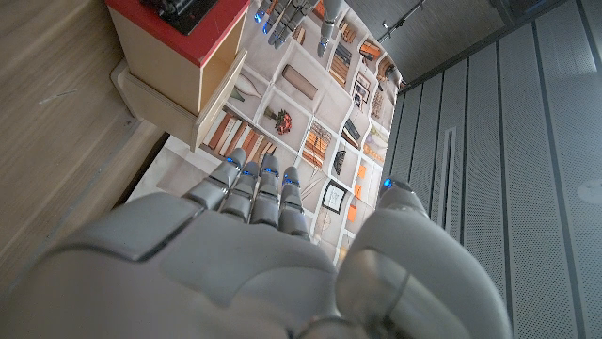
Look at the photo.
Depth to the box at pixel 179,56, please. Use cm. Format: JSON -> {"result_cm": 20.5}
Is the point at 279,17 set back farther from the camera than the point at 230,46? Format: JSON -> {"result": true}
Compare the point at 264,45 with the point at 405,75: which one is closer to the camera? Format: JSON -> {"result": "point at 264,45"}
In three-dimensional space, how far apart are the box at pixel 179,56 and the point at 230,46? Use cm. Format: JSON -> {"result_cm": 12.8}
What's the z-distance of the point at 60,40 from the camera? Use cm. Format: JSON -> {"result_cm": 17.0}
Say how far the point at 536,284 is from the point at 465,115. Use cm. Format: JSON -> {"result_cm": 116.0}
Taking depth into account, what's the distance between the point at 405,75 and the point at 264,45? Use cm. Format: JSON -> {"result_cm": 214.6}
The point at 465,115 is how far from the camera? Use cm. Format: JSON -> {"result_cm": 163.8}
